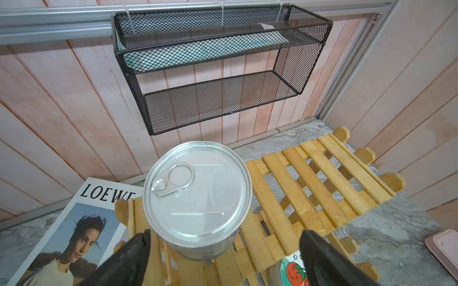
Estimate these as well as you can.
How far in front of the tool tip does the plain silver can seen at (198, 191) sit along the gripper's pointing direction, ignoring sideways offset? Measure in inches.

0.9 in.

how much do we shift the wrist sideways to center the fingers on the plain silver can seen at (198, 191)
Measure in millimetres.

Left by 18 mm.

